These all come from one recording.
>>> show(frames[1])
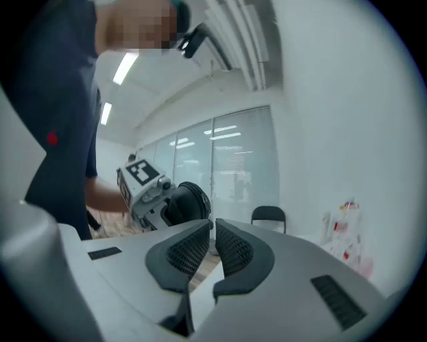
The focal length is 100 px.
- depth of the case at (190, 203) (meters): 0.14
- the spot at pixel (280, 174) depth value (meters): 1.24
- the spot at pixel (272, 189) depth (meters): 1.30
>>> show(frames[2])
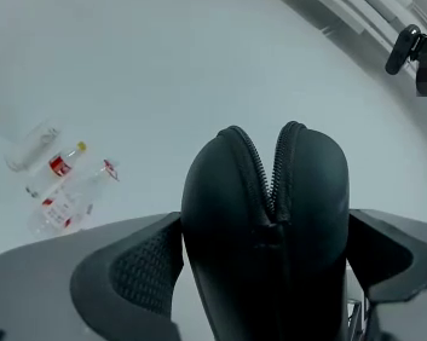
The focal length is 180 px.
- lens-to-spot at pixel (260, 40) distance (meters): 0.86
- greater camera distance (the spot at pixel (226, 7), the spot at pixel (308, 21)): spot at pixel (308, 21)
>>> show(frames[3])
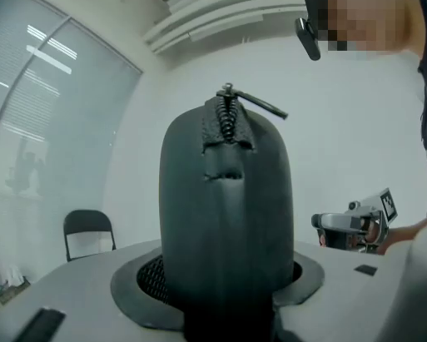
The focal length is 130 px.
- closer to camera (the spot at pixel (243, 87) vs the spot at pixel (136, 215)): spot at pixel (243, 87)
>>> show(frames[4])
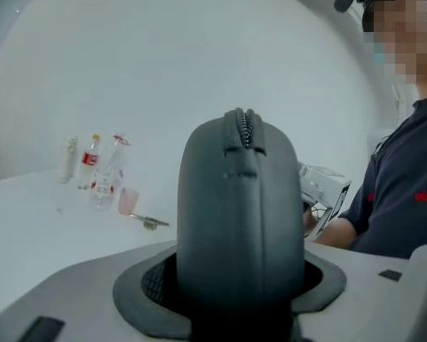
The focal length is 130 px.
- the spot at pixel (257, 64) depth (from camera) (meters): 0.57
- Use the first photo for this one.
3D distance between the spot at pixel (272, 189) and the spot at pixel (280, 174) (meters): 0.24
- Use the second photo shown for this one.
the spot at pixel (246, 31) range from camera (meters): 0.86
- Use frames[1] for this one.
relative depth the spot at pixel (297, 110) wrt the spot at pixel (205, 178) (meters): -1.06
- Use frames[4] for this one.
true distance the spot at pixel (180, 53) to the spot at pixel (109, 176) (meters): 0.61
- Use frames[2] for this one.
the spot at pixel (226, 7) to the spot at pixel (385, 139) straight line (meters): 1.38
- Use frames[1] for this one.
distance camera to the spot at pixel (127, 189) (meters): 0.15
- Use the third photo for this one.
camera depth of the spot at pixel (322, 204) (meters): 0.48
